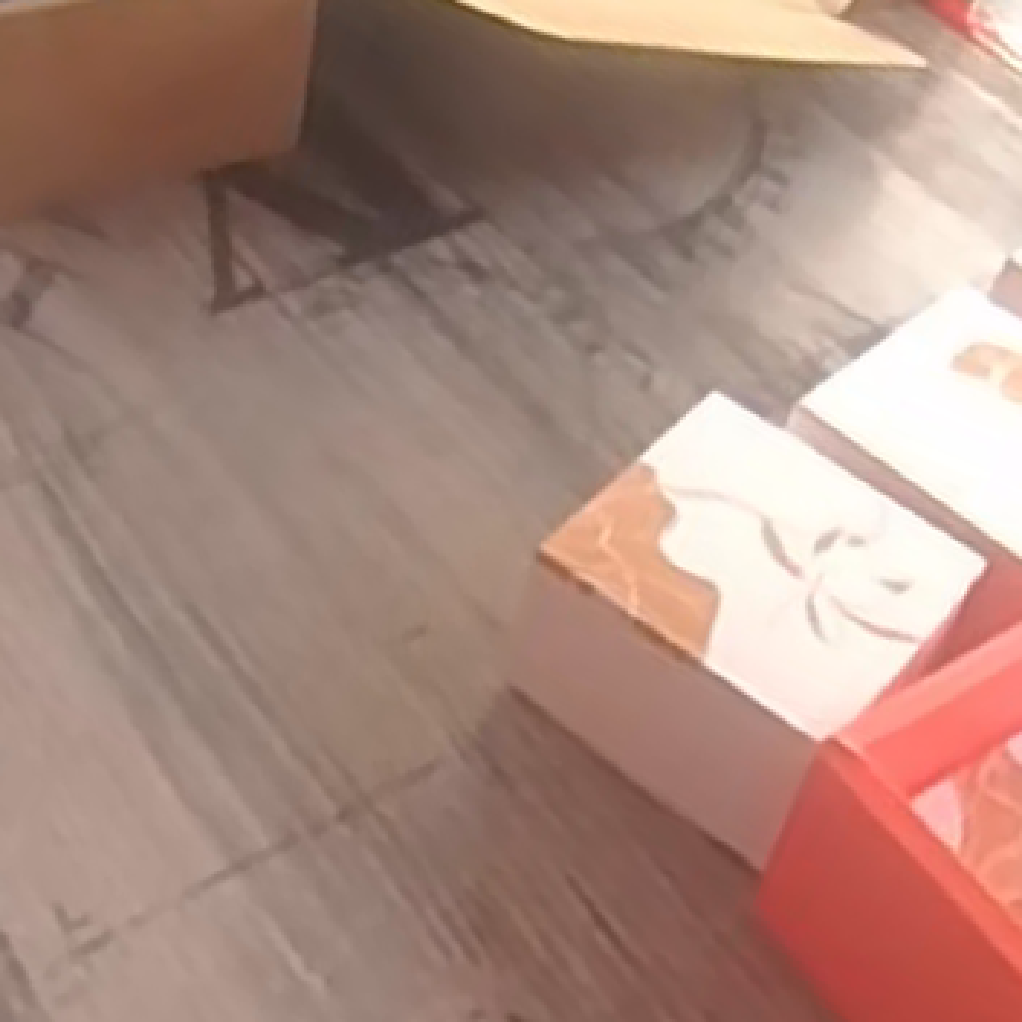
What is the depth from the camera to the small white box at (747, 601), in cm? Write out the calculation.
Opposite edges: (840, 465), (606, 761)
True size across the view ≈ 9.8 cm
Size in the image = sqrt((840 - 606)^2 + (761 - 465)^2) = 377 px
Focal length ≈ 2000 px
Depth = focal length * true size / size in the image = 2000 * 9.8 / 377 = 52.0 cm
